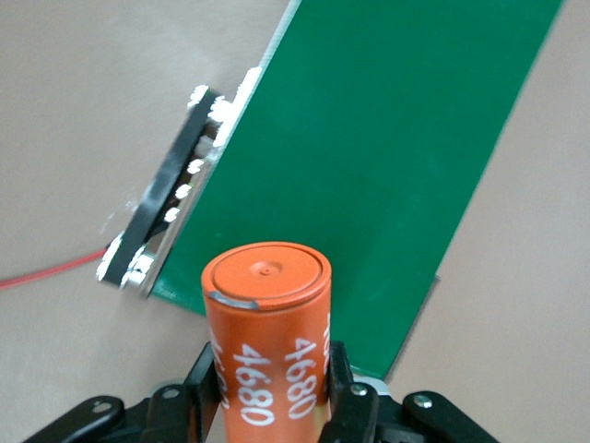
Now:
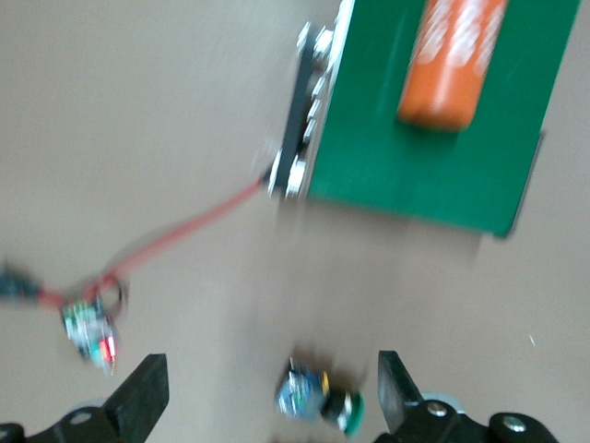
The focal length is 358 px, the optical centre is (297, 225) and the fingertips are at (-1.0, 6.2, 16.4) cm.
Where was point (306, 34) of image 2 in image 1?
[200, 98]
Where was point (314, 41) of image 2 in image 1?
[209, 108]
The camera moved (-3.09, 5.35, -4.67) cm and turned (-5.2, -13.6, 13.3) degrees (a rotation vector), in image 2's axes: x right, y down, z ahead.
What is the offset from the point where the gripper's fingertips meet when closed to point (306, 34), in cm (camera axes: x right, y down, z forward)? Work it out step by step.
In image 1: (200, 98)
Lens distortion: small
Without the rotation = (200, 98) rotated by (5.2, 13.6, -13.3) degrees = (255, 83)
Shift in x = 255 - 306 = -51 px
Pixels from centre = 255 - 297 = -42 px
Depth = (focal length · move right - pixels from centre · move ahead) / shift = (358 · (-3.09) - (-42) · (-4.67)) / (-51) = (-1106.22 - 196.14) / (-51) = -1302.36 / (-51) = 25.5 cm
Right of the camera = (x - centre x) · depth / focal length = (306 - 297) · 25.5 / 358 = 0.6 cm
Down from the camera = (y - centre y) · depth / focal length = (34 - 225) · 25.5 / 358 = -13.6 cm
Offset = (right, down, depth) - fingertips = (0.6, -13.6, 25.5) - (-1.0, 6.2, 16.4) = (1.6, -19.8, 9.1) cm
Is that point where the fingertips would close? no
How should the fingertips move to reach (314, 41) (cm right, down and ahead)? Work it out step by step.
In image 1: (209, 108)
Lens distortion: small
Without the rotation = (209, 108) rotated by (5.2, 13.6, -13.3) degrees = (266, 90)
Shift in y = 90 - 41 = 49 px
Pixels from centre = 90 - 225 = -135 px
Depth = (focal length · move down - pixels from centre · move ahead) / shift = (358 · 5.35 - (-135) · (-4.67)) / 49 = (1915.3 - 630.45) / 49 = 1284.85 / 49 = 26.2 cm
Right of the camera = (x - centre x) · depth / focal length = (314 - 297) · 26.2 / 358 = 1.2 cm
Down from the camera = (y - centre y) · depth / focal length = (41 - 225) · 26.2 / 358 = -13.5 cm
Offset = (right, down, depth) - fingertips = (1.2, -13.5, 26.2) - (-1.0, 6.2, 16.4) = (2.2, -19.7, 9.8) cm
Is that point where the fingertips would close? no
